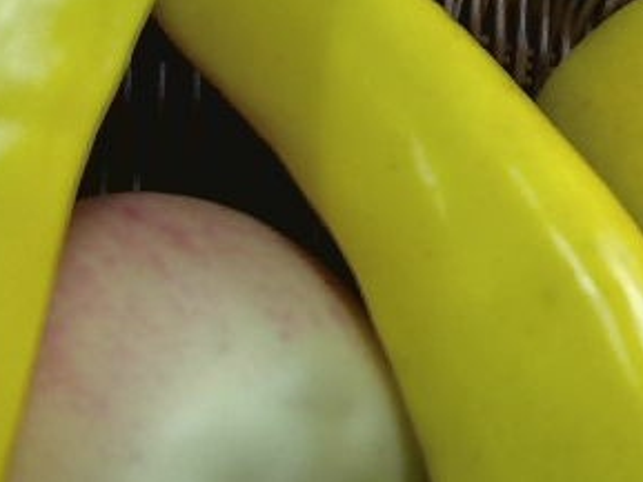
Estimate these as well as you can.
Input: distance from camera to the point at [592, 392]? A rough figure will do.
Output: 109 millimetres
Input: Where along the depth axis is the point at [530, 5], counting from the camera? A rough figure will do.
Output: 210 millimetres
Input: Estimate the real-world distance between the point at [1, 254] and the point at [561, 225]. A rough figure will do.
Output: 58 millimetres
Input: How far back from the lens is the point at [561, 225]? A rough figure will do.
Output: 114 millimetres
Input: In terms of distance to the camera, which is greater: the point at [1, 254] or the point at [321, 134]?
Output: the point at [321, 134]
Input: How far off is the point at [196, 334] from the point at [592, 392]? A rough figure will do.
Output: 43 millimetres
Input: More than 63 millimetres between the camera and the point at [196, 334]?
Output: yes
